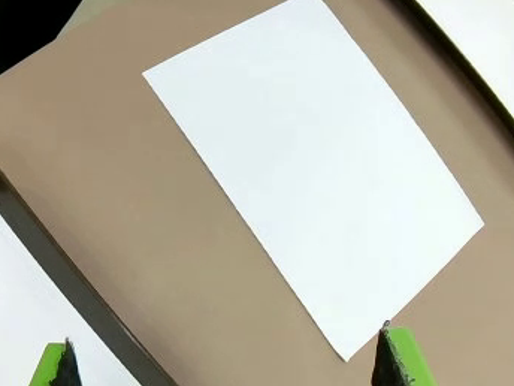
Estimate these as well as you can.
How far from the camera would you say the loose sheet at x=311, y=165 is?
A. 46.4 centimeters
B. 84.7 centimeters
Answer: A. 46.4 centimeters
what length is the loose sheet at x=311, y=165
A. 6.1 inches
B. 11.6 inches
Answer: B. 11.6 inches
